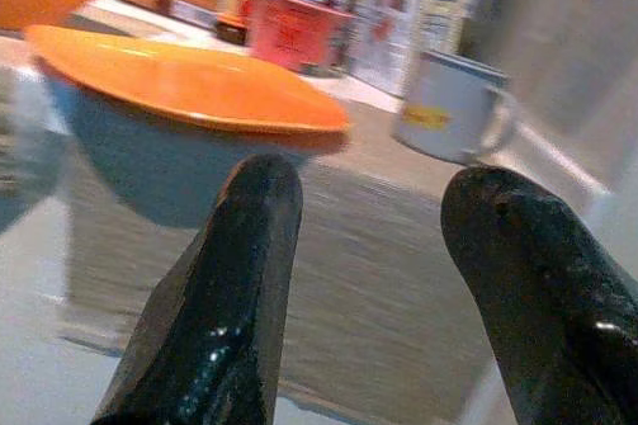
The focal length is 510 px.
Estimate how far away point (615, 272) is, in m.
0.065
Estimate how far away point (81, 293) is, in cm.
38.3
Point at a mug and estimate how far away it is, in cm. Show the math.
Location: (453, 93)
Edges: (444, 159), (476, 62)
Apparent size = √((476 − 444)² + (159 − 62)²) = 102 px
True size ≈ 7.9 cm
Depth = focal length × true size ÷ apparent size = 510 × 7.9 ÷ 102 = 39.5 cm
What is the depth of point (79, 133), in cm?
33.3
